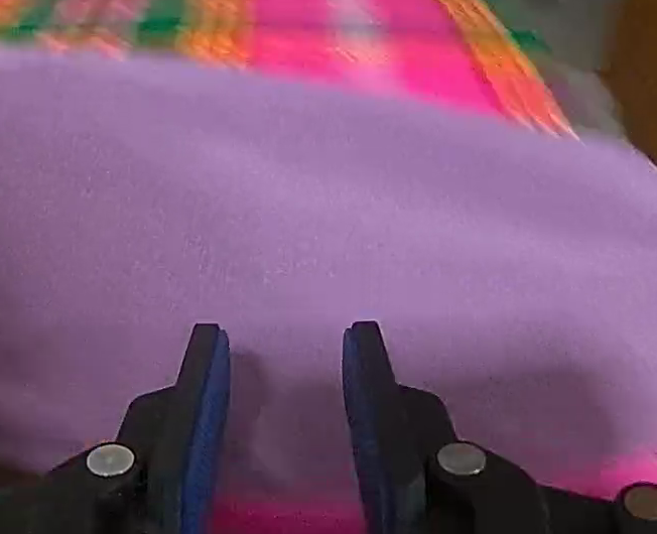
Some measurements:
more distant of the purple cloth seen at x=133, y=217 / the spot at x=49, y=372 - the purple cloth seen at x=133, y=217
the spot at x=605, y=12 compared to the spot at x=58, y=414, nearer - the spot at x=58, y=414
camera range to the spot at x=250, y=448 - 0.136 meters
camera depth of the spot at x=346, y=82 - 0.266 meters
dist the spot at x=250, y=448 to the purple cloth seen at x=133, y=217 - 0.073 meters
